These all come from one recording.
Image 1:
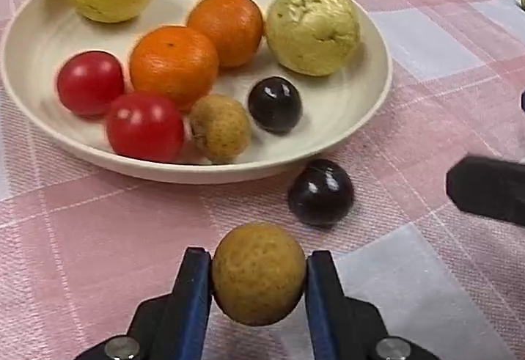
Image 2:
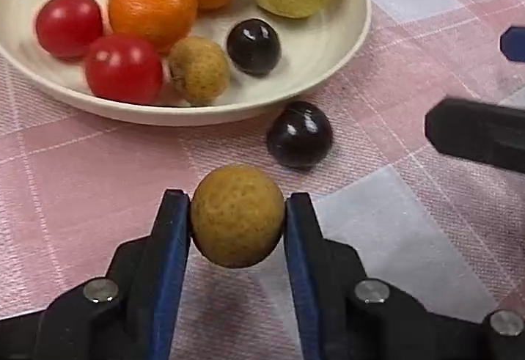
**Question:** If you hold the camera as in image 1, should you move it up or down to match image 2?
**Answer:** down

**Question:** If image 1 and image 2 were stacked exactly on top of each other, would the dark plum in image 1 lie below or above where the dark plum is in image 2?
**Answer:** below

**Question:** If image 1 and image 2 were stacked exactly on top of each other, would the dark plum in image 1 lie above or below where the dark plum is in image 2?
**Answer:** below

